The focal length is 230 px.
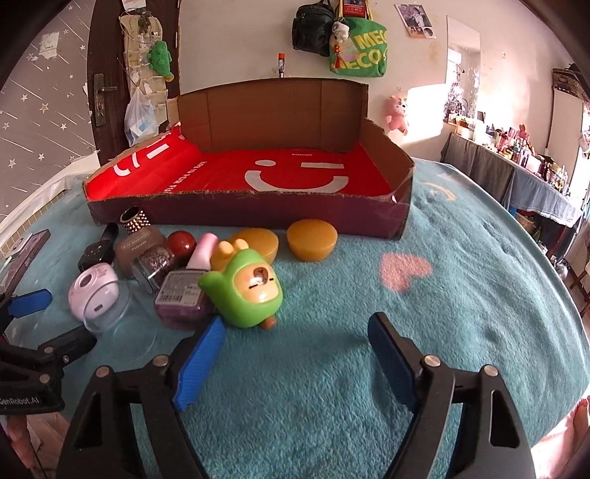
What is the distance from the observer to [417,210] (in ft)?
0.772

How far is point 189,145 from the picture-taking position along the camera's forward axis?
0.376 m

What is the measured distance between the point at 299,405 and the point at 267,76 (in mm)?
1514

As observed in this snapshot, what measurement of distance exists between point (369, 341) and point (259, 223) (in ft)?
0.433

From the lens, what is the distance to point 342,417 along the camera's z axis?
85 mm

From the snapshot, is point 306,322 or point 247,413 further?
point 306,322

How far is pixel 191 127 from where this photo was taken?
364 mm

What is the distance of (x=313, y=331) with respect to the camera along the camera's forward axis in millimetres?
123

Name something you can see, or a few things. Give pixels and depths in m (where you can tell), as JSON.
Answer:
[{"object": "clear plastic bag", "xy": [138, 118]}, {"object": "green tote bag", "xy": [363, 51]}, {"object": "pink plush bear", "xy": [396, 114], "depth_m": 1.061}, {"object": "brown door", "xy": [107, 74]}, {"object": "pink heart", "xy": [404, 269], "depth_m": 0.161}, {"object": "black bag", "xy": [312, 27]}]

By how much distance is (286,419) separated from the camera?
0.086 m

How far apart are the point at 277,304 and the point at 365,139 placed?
0.299 m

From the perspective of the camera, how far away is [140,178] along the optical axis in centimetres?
26.6

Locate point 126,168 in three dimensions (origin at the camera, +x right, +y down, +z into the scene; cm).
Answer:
(-25.6, -13.2, 25.2)

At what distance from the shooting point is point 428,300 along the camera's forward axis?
136 mm

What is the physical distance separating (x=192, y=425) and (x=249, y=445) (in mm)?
29

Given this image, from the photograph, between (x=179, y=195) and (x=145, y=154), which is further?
(x=145, y=154)

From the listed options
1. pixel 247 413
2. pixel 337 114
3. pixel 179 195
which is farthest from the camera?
pixel 337 114

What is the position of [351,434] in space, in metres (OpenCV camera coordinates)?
(0.026, 0.083, 0.078)
